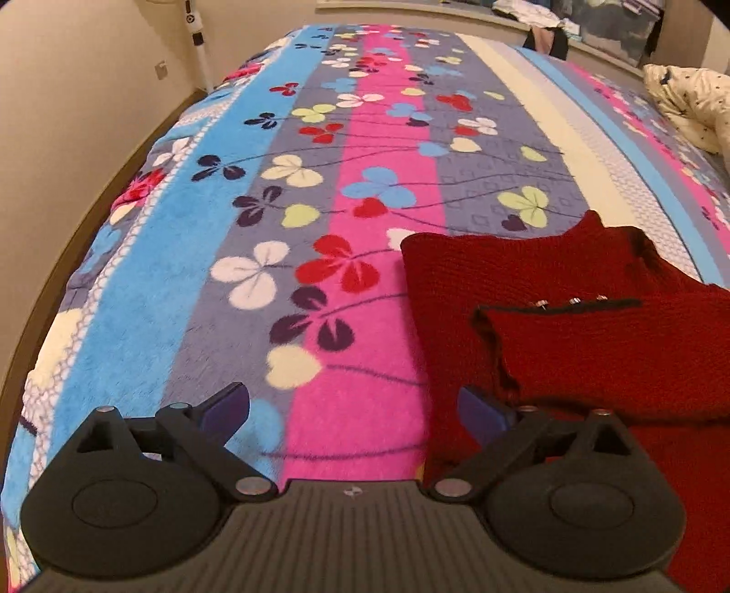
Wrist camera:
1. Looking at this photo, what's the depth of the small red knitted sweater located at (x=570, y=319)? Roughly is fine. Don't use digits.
twenty-three centimetres
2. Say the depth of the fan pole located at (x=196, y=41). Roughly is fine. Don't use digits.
one hundred eleven centimetres
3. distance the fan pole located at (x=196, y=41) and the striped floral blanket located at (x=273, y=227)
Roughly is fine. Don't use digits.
one hundred fifty-eight centimetres
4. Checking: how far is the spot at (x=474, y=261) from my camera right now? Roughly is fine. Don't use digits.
twenty-five centimetres
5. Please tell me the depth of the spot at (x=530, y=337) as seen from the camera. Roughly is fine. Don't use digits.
twenty-two centimetres
